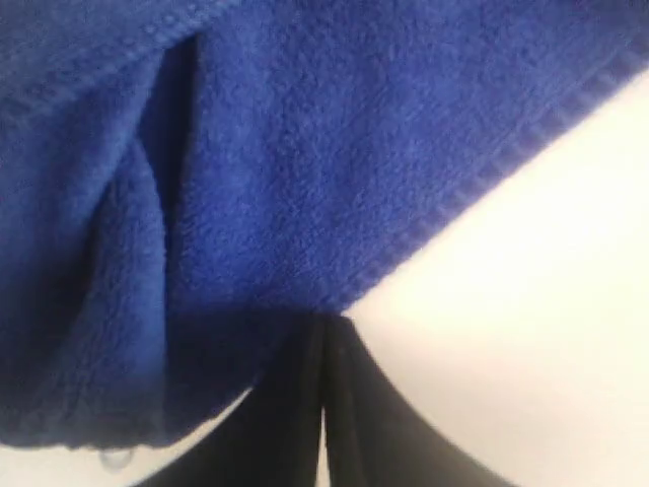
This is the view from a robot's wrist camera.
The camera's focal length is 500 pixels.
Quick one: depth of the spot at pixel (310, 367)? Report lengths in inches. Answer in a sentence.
From the viewpoint of this photo, the spot at pixel (310, 367) is 3.6 inches away.
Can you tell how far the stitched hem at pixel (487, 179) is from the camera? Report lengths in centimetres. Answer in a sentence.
In this image, the depth of the stitched hem at pixel (487, 179) is roughly 10.9 centimetres.
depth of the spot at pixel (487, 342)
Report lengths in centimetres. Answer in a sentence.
The camera is separated from the spot at pixel (487, 342) by 12.3 centimetres.
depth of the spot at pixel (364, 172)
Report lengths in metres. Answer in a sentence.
Along the camera's viewing axis, the spot at pixel (364, 172) is 0.108 metres out.
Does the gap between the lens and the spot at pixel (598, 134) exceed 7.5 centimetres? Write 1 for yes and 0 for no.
1
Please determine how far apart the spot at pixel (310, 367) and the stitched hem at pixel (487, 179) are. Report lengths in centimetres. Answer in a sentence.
The real-world distance between the spot at pixel (310, 367) and the stitched hem at pixel (487, 179) is approximately 5.5 centimetres.
